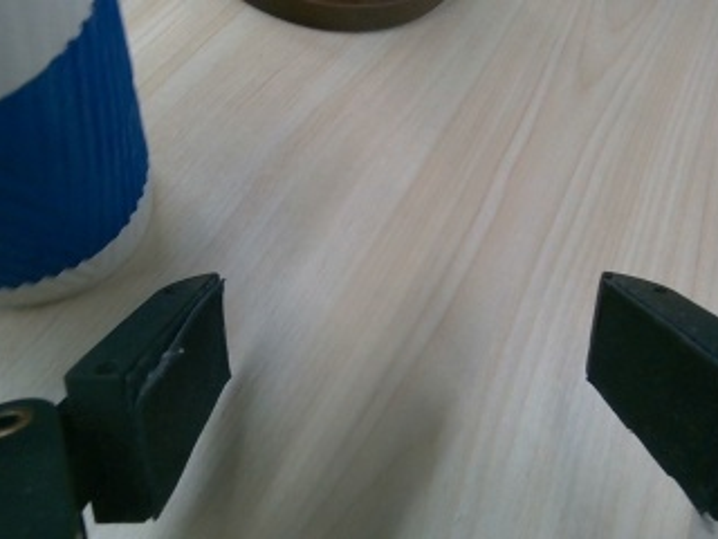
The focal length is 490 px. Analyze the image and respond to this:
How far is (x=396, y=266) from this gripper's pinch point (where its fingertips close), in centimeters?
2.7

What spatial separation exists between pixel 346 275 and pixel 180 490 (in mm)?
66

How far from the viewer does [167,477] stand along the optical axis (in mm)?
71

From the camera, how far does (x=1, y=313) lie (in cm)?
11.6

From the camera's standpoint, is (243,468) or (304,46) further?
(304,46)

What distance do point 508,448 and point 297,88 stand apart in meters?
0.125

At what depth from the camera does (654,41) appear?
0.202 m

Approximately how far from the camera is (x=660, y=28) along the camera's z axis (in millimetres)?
207

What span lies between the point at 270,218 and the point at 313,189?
1.6cm

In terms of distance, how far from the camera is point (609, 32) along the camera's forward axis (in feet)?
0.656

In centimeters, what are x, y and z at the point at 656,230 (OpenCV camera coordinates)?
(9.9, -1.3, 16.1)

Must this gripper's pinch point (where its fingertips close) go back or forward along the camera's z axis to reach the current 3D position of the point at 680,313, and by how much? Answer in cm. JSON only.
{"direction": "back", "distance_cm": 3.6}

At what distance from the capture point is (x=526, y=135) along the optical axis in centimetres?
16.8

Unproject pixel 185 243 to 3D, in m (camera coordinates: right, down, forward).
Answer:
(-0.047, -0.007, 0.131)

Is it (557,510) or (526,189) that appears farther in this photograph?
(526,189)

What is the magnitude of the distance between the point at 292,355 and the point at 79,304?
54 millimetres

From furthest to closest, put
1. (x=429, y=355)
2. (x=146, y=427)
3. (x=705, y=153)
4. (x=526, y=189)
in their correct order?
(x=705, y=153), (x=526, y=189), (x=429, y=355), (x=146, y=427)

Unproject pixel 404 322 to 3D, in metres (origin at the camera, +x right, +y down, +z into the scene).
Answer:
(0.013, 0.014, 0.133)

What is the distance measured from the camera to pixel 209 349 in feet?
0.282

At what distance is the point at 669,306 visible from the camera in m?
0.079

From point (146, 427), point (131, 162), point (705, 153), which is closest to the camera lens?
point (146, 427)

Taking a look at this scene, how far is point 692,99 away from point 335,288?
0.167 m

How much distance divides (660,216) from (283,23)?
0.146 metres

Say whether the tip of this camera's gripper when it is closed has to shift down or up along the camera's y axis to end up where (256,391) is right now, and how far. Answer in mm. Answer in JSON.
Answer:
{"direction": "down", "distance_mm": 22}

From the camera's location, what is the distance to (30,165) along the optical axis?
0.259ft

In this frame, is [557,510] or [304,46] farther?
[304,46]

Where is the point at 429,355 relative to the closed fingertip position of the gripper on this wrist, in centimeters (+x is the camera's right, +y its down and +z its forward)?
(0.9, 1.6, 1.7)
